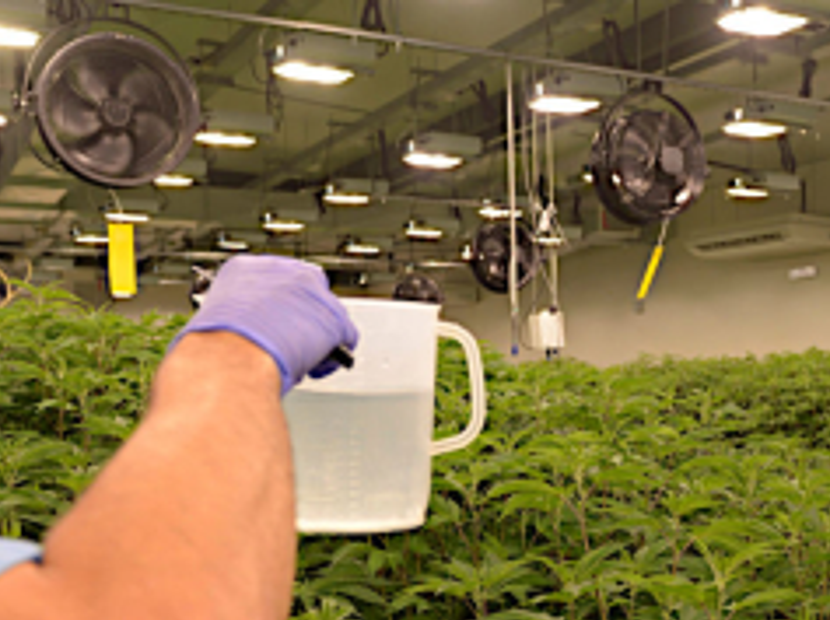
the white plastic pitcher at (376, 422) depth estimate (centimeters) ... 123.4
distance between the purple latex glove at (278, 313) and the white plastic pitcher at (376, 422) (centimeters) ... 21.8
the purple latex glove at (278, 313) depth estimate (centimeters) ... 102.9
depth of the surface at (15, 618) (centimeters) ... 83.2
nearer the camera, the surface at (148, 537) or the surface at (379, 401) ... surface at (148, 537)
